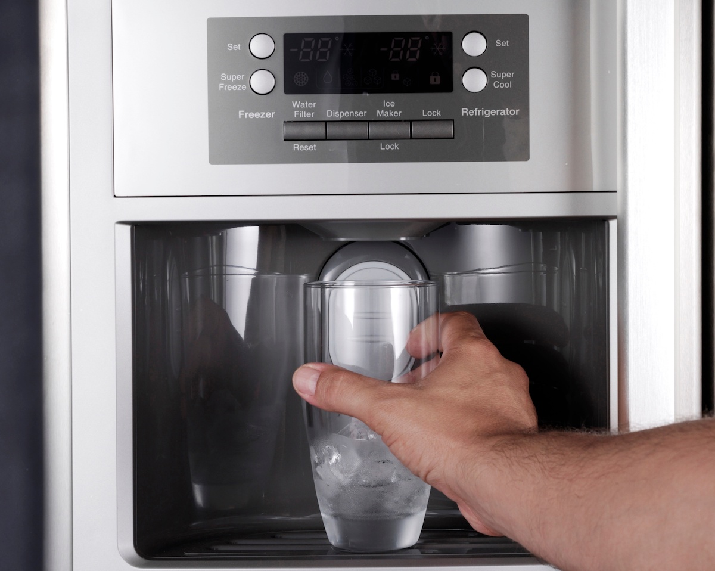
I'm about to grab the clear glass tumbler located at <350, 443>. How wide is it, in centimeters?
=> approx. 6.5 centimeters
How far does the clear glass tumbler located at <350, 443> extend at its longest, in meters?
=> approx. 0.141 meters
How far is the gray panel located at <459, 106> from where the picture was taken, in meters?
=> approx. 0.459 meters
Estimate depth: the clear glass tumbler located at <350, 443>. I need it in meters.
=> approx. 0.478 meters
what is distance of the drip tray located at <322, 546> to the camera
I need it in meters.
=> approx. 0.488 meters
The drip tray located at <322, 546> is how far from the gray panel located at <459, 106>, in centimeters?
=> approx. 24.3 centimeters
